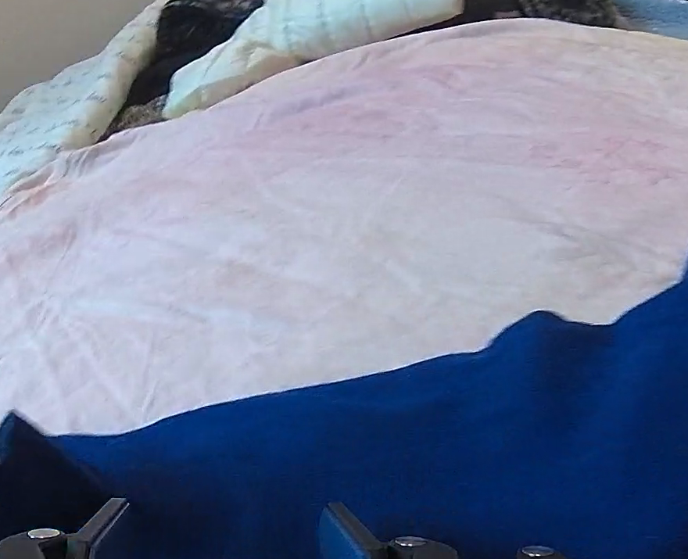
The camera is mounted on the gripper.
* **the bed seen at (317,180) depth (from camera):** 16.2 inches.
* **Euclidean pixel (588,516)–the bed seen at (317,180):** 12.1 inches.
* **pixel (84,550) observed depth:** 3.3 inches.
* **closer one (pixel (78,180), pixel (588,516)):** Pixel (588,516).
* **farther from lens, pixel (301,77) or pixel (534,233):** Pixel (301,77).
